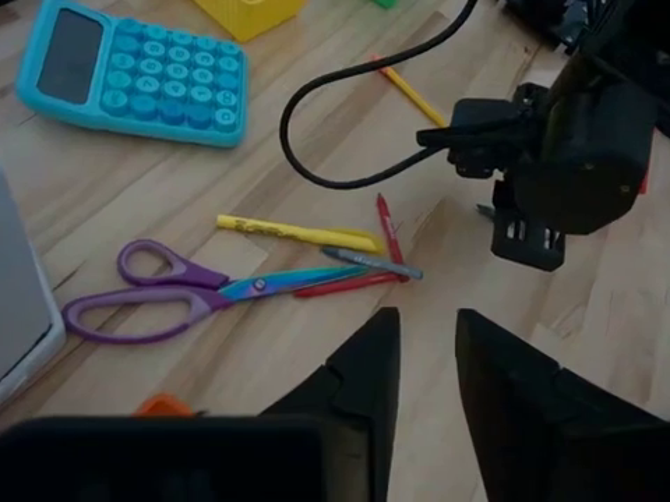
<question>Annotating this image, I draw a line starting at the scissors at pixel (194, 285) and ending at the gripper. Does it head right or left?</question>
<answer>right</answer>
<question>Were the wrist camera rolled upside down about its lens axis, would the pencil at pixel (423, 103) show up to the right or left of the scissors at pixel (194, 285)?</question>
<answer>left</answer>
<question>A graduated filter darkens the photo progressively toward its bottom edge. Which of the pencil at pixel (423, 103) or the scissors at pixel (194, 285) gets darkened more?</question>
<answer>the scissors</answer>
